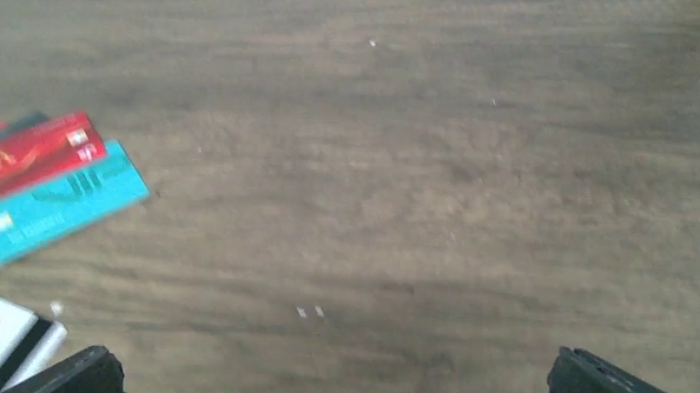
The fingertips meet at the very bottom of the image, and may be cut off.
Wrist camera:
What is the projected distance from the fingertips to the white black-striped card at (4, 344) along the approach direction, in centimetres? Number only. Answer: 9.1
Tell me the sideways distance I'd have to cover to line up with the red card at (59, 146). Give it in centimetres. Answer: left 17.4
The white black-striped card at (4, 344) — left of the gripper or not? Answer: Yes.
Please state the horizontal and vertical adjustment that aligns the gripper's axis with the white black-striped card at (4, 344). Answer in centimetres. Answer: left 15.3; down 7.3
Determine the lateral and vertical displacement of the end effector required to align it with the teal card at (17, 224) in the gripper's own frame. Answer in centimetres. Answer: left 17.5; down 4.1
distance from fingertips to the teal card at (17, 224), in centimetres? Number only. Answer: 23.4
